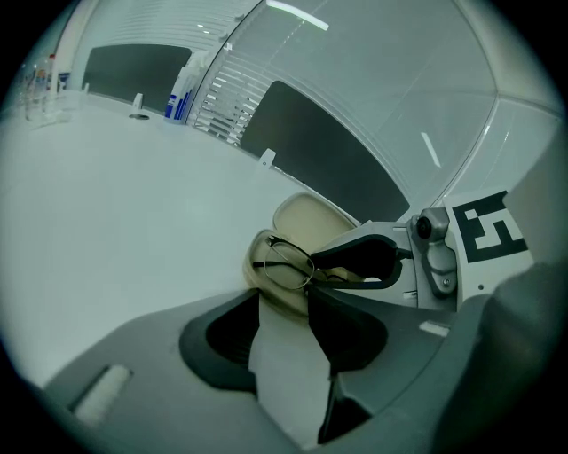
### Check whether the distance from the camera to pixel (404, 210) is below 86 cm. Return a boolean.
True

### Of pixel (215, 206) and pixel (344, 133), which lies nearer to the camera?
Pixel (215, 206)

### Check if pixel (287, 125) is closer to camera than pixel (177, 165). Return a boolean.
False

### Tell me which of pixel (230, 207) and the dark panel at (328, 150) is more distant from the lens.
The dark panel at (328, 150)

### Tell me the distance between the camera and pixel (194, 184). Report lengths in centimeters.
17.6 cm

### Give an estimate of the distance between pixel (215, 206) and the dark panel at (328, 150). Report lengths in centimeters.
40.4 cm

### So how far is pixel (230, 207) from pixel (194, 184) in centimeters?
6.7 cm

